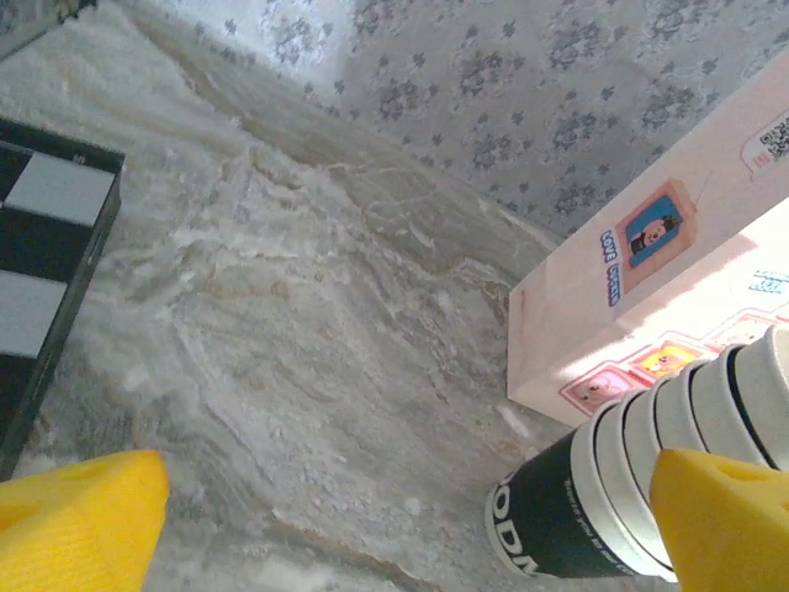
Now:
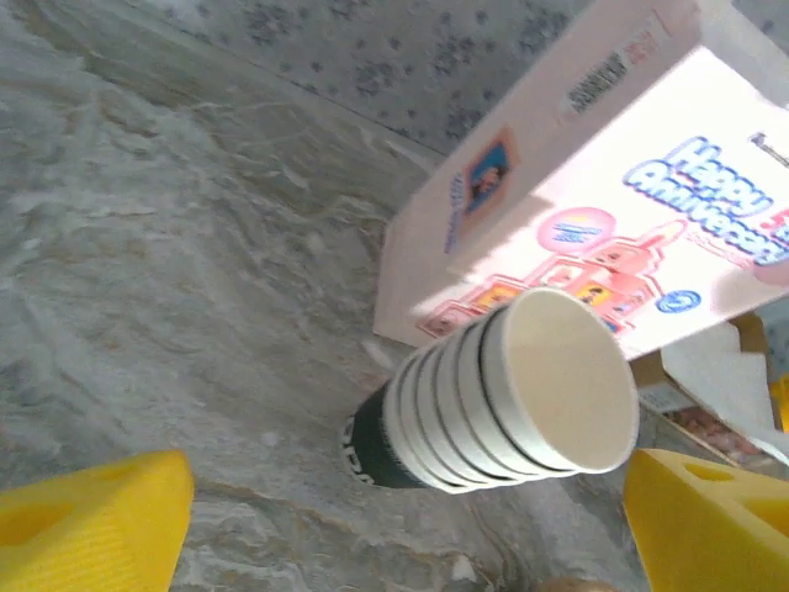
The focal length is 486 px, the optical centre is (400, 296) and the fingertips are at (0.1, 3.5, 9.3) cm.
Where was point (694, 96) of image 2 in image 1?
out of view
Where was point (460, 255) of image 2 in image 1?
[632, 307]
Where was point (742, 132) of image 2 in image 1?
out of view
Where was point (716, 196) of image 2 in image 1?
out of view
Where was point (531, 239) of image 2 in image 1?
[722, 288]
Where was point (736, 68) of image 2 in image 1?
out of view
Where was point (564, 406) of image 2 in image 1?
out of view
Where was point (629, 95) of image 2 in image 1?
out of view
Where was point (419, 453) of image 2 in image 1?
[630, 522]
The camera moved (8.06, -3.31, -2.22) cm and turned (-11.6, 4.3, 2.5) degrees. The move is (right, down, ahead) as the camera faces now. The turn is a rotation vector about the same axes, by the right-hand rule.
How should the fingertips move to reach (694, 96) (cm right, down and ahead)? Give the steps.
Match in image 1: out of view, so can't triangulate
Depth by eye ≈ 21.2 cm
Right of the camera ≈ 13.0 cm
Down from the camera ≈ -8.9 cm
From the fingertips = (right, down, depth) − fingertips = (13.0, -8.9, 21.2) − (0.1, 3.5, 9.3) = (12.9, -12.4, 11.9) cm
Would the fingertips close on that exact spot? no
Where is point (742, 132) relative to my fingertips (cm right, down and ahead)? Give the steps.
Match in image 1: out of view, so can't triangulate
Depth by eye ≈ 22.7 cm
Right of the camera ≈ 16.2 cm
Down from the camera ≈ -7.8 cm
From the fingertips = (right, down, depth) − fingertips = (16.2, -7.8, 22.7) − (0.1, 3.5, 9.3) = (16.1, -11.3, 13.4) cm
Would the fingertips close on that exact spot? no
